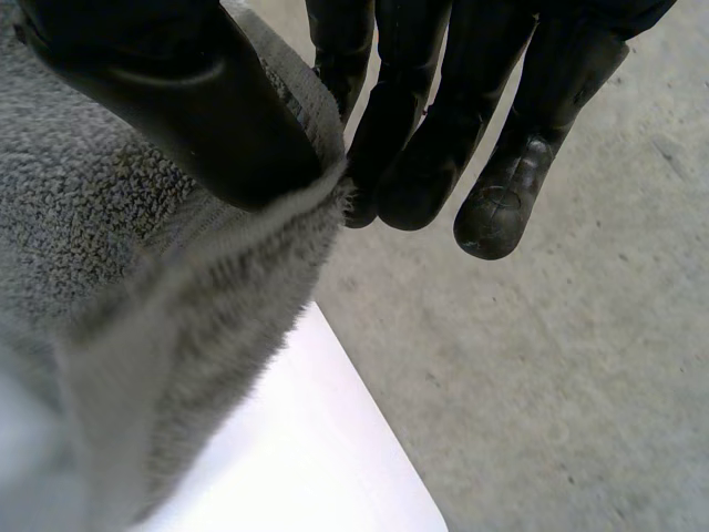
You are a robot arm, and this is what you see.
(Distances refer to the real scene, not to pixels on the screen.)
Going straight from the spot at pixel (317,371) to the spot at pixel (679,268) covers 0.53 meters.
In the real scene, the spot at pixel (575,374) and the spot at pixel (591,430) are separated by 0.09 meters, point to point.
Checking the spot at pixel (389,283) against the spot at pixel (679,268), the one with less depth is the spot at pixel (679,268).
